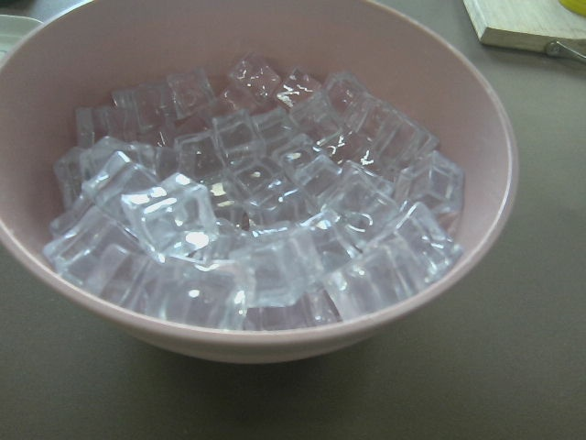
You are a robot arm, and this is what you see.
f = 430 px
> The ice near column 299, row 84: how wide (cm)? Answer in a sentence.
The ice near column 299, row 84 has a width of 1.5cm.
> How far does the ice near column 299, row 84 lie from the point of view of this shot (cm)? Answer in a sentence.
The image puts the ice near column 299, row 84 at a depth of 23.1cm.
